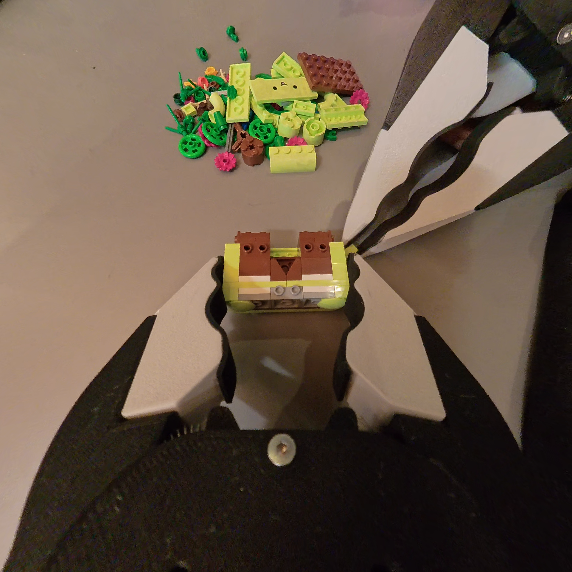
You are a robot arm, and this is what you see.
Estimate the camera's range to the spot at column 68, row 178. Answer in cm. Digits only.
16.5
Less than 10 centimeters between the lens and the spot at column 117, row 372? Reply YES or NO.
YES.
what depth is the spot at column 115, row 138 at
Answer in cm. Digits only.
17.4
Out of the spot at column 419, row 117 and the spot at column 65, row 399, which is closer in?
spot at column 419, row 117
How far from the camera would you say the spot at column 534, row 371 is? Answer in cm. Digits only.
14.3
Estimate the true distance between the spot at column 534, row 371 and the spot at column 68, row 178. Answer in cm. Digits only.
32.3
